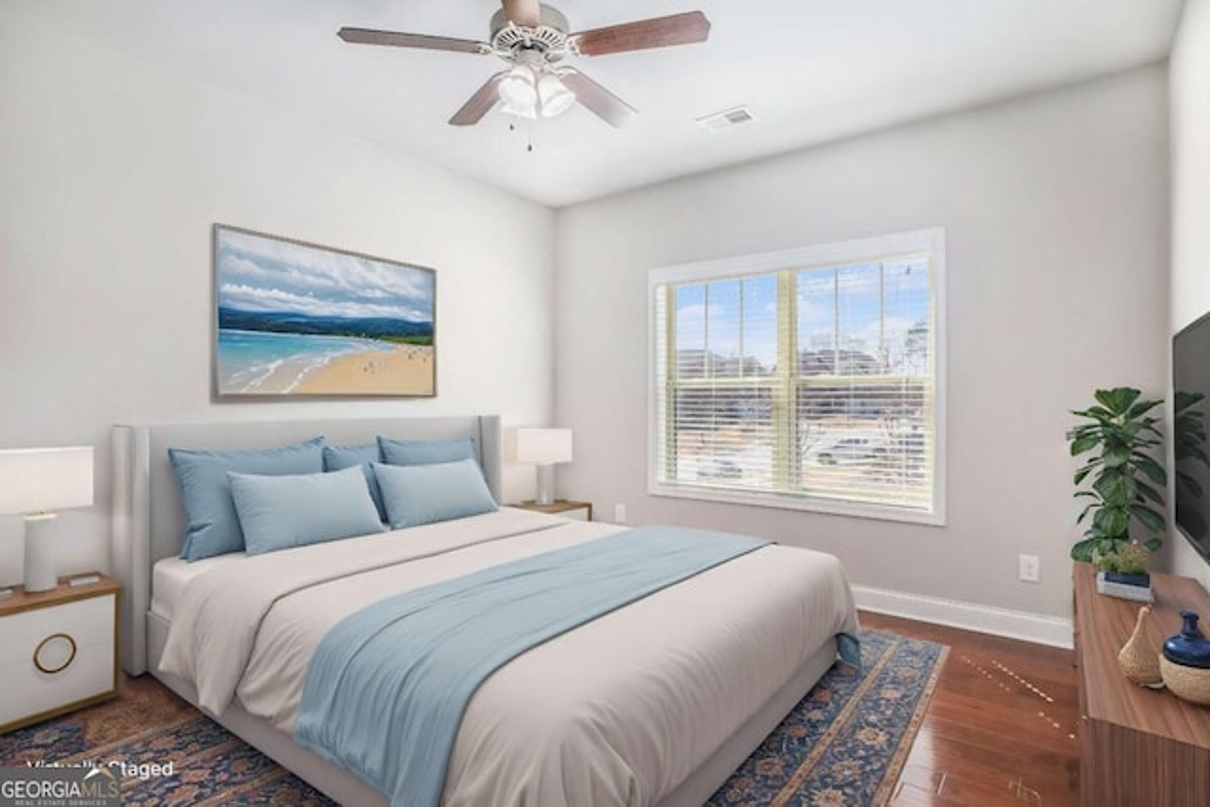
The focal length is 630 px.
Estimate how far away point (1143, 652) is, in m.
1.547
